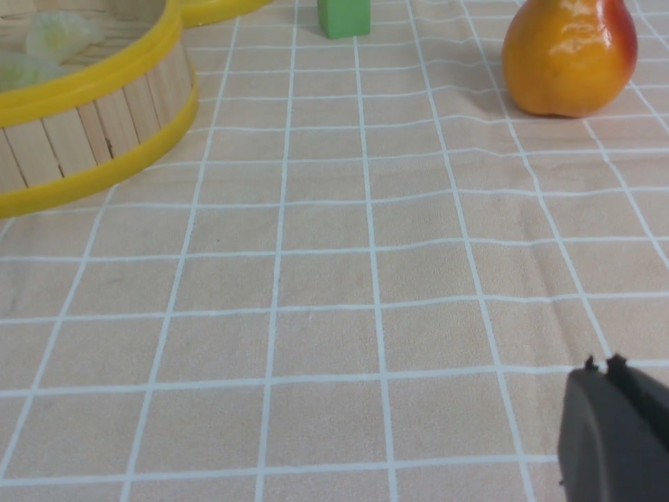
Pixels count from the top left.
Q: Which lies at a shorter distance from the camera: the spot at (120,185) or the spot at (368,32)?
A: The spot at (120,185)
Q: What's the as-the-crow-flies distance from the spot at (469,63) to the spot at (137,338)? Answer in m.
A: 0.304 metres
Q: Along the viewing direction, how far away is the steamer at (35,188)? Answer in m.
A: 0.343 metres
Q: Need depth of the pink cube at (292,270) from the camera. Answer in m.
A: Pink cube not visible
